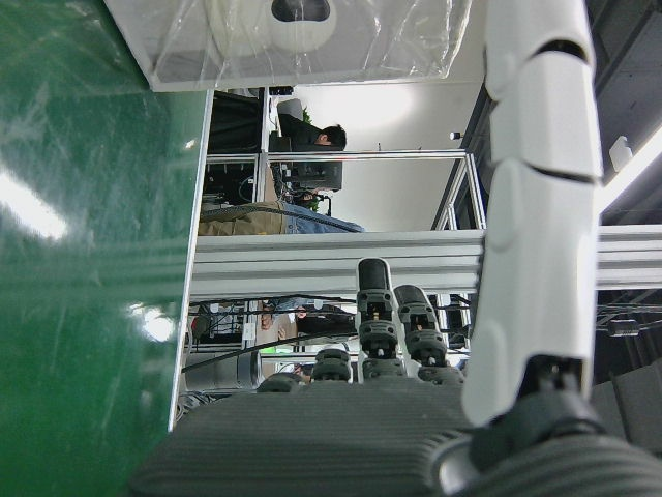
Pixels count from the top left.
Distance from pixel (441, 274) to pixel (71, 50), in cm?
36.8
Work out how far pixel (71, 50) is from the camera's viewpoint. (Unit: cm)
17.6
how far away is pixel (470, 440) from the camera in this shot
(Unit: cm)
7.4
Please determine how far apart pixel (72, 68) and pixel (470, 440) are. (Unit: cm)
18.2
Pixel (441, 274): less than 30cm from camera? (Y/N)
N
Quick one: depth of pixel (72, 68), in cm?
17.6
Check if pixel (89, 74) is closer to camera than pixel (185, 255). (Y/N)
Y
